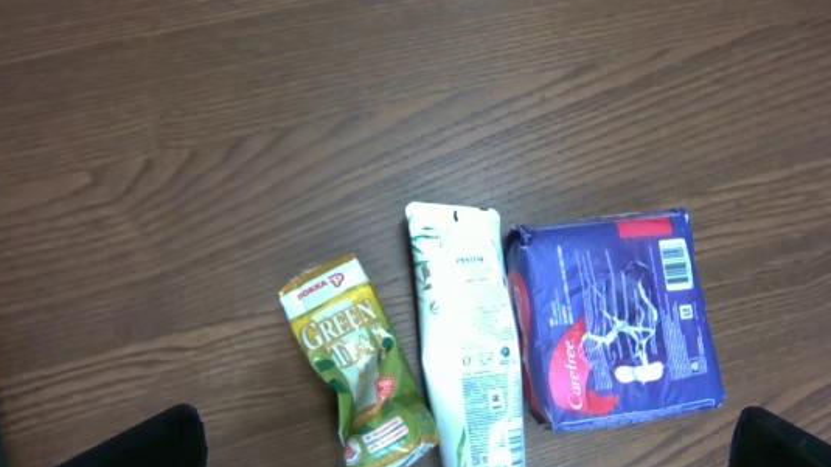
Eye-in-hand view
Grasp planning: width of the purple pack?

4.6 in

At what distance from the camera does the white tube appear?

12.5 in

Measure the straight-line distance from the barcode at (678, 269) to the white tube at (469, 354).

5.6 in

